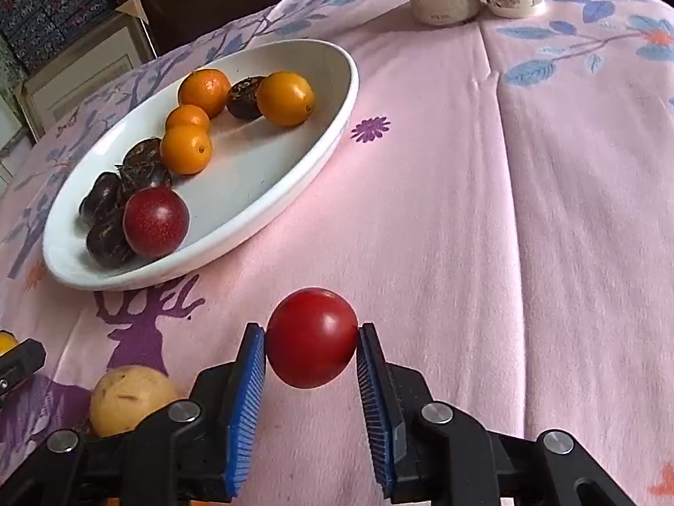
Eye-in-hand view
[request] What's the spatial distance between the red fruit located at (156, 216) and the red tomato located at (310, 336)? Measure in centimetres. Answer in a sentence.
[reply] Measured point to point, the red fruit located at (156, 216) and the red tomato located at (310, 336) are 12.8 centimeters apart.
[request] What's the distance from my viewpoint to the plate? Measure in centimetres. Answer in a sentence.
[reply] From where the picture was taken, the plate is about 25.4 centimeters away.
[request] open gripper how much for the red tomato located at (310, 336)? Measure in centimetres. Answer in a sentence.
[reply] The red tomato located at (310, 336) is roughly 2.7 centimeters across.
[request] What's the z-distance of the red tomato located at (310, 336) from the camera? Measure in centimetres. Answer in a sentence.
[reply] The estimated depth of the red tomato located at (310, 336) from the camera is 11.4 centimeters.
